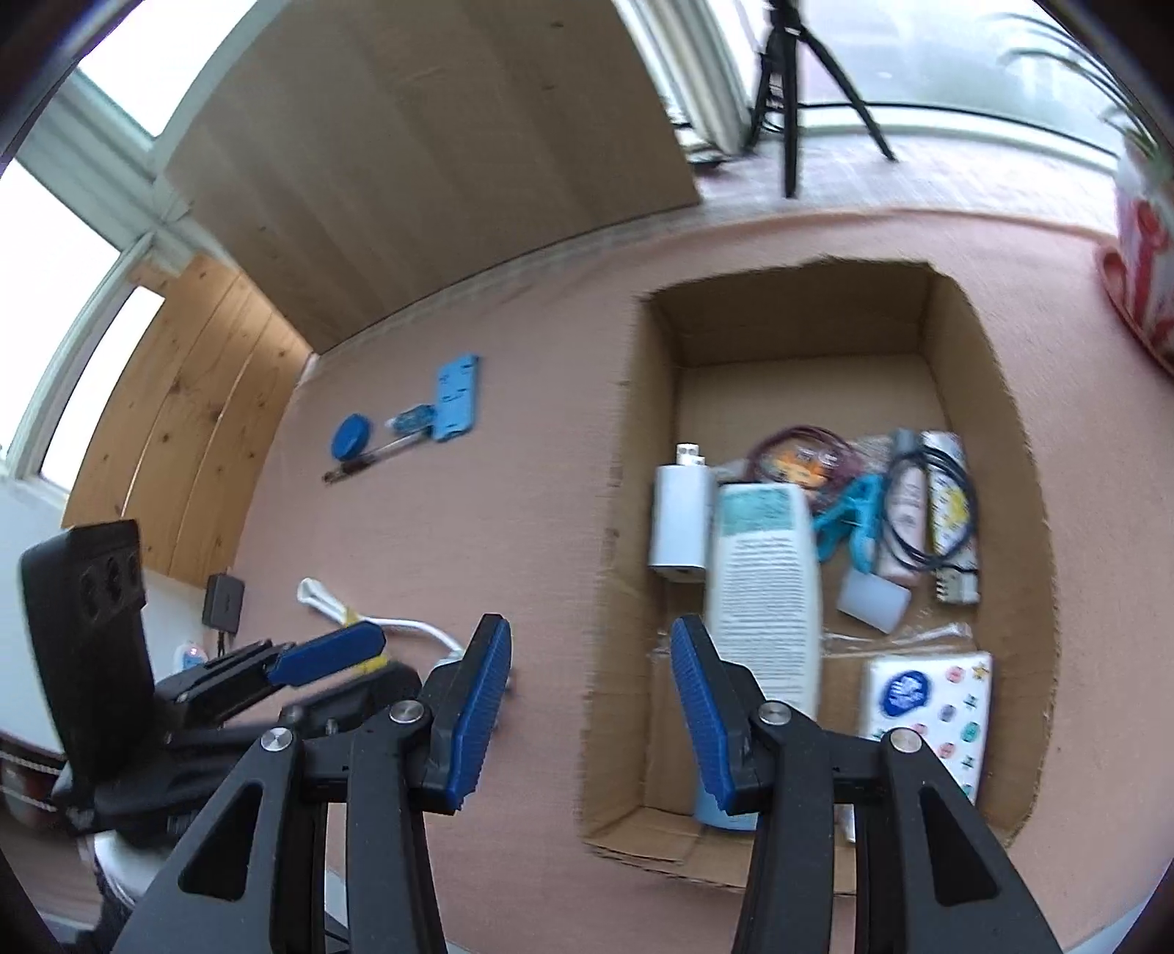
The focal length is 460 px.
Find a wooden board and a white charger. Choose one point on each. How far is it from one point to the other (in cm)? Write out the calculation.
Wooden board: at (441, 147), depth ≈ 31.0 cm
White charger: at (683, 520), depth ≈ 19.2 cm
Gap across the image ≈ 38.7 cm
Depth gap = 31.0 − 19.2 = 11.8 cm
Total distance = √(gap across the image² + depth gap²) = √(38.7² + 11.8²) = 40.5 cm
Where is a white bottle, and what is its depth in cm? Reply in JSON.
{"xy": [767, 588], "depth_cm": 16.7}
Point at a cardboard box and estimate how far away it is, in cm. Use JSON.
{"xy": [632, 514], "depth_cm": 19.0}
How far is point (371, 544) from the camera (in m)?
0.327
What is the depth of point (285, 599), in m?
0.361
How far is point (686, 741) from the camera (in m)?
0.183
